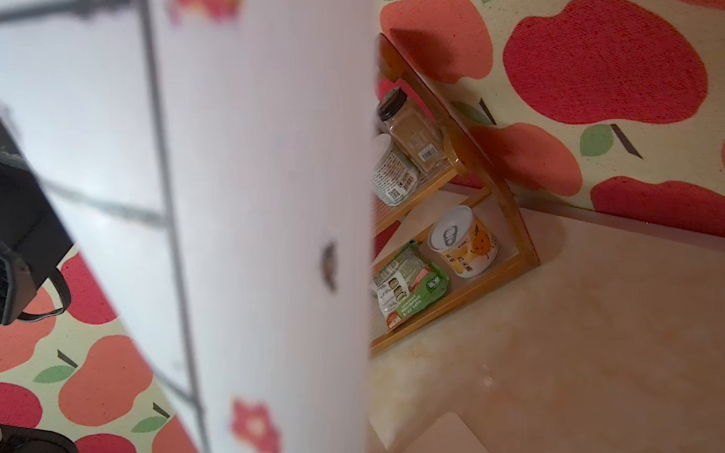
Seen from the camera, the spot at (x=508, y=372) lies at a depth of 49 cm.
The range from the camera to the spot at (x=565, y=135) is 50 cm.
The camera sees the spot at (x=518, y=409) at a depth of 46 cm.
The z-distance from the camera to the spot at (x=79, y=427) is 77 cm.
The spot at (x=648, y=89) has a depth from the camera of 38 cm.
